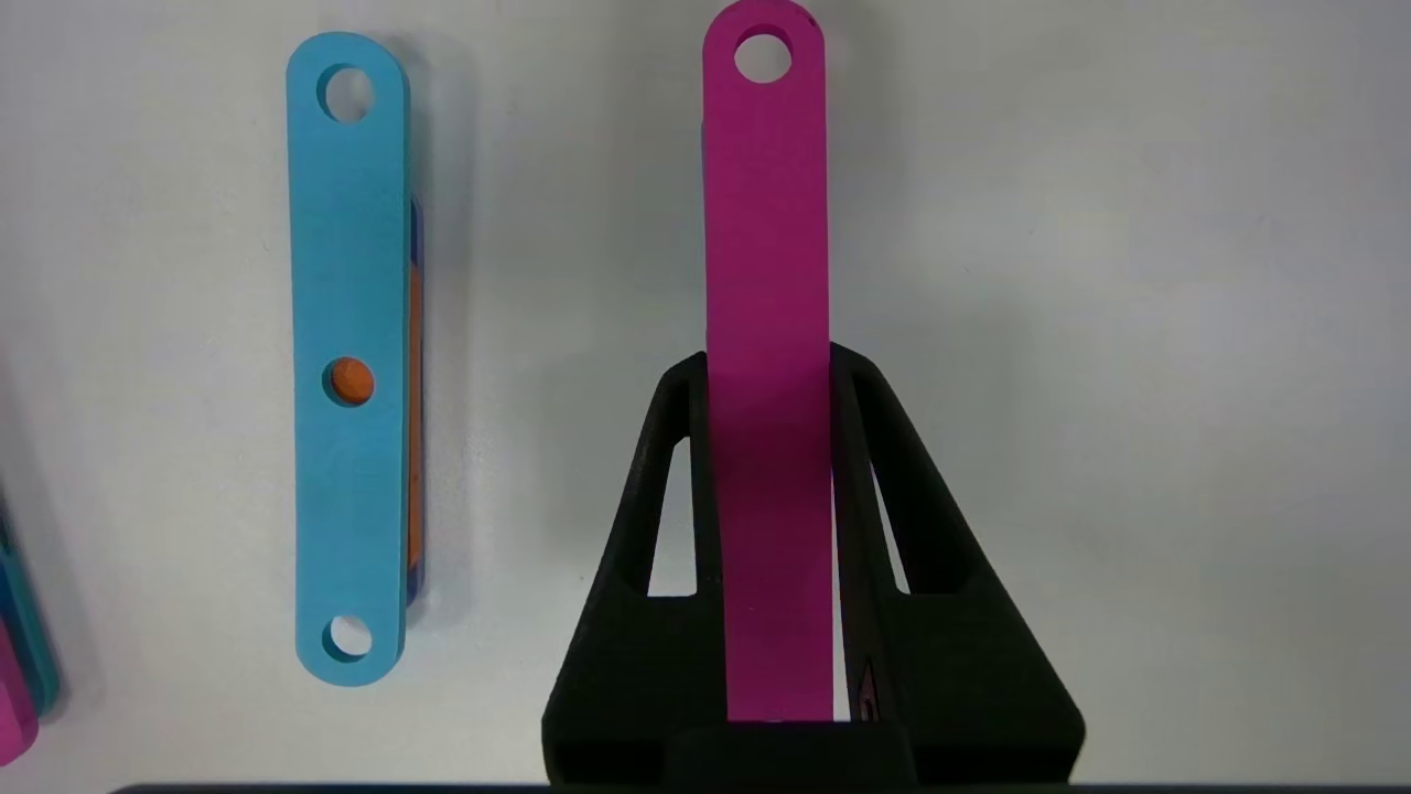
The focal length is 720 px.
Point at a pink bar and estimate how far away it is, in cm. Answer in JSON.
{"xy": [764, 221], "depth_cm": 12.1}
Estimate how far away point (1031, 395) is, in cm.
14.8
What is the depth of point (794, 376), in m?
0.124
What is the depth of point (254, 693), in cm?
15.5
